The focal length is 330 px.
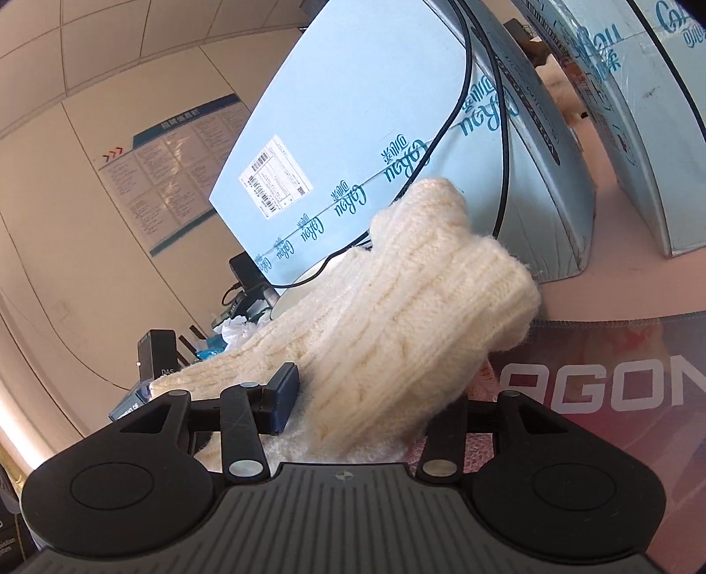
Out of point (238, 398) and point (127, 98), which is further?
point (127, 98)

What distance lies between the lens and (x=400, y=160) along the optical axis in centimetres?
25.1

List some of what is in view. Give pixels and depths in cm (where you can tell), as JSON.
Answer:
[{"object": "dark mat", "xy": [618, 375], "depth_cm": 11.5}, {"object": "sweater", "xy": [397, 318]}]

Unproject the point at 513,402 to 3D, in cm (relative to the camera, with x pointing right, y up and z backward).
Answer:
(4.8, -3.0, -8.0)

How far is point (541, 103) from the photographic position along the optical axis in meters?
0.210

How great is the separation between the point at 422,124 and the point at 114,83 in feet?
8.317

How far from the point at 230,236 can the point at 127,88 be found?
139.7 cm

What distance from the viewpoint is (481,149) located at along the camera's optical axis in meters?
0.197

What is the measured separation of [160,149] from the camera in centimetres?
173.9

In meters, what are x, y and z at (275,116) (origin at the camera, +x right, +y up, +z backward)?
(-0.069, 0.184, -0.302)

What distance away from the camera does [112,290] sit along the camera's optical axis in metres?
1.493

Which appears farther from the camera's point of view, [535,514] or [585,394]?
[585,394]

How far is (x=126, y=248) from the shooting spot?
1.571 meters

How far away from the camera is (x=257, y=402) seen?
3.75 inches

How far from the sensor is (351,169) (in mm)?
291

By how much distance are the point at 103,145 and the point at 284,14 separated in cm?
202.9

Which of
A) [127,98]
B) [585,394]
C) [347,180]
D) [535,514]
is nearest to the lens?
[535,514]

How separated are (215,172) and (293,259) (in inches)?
71.28
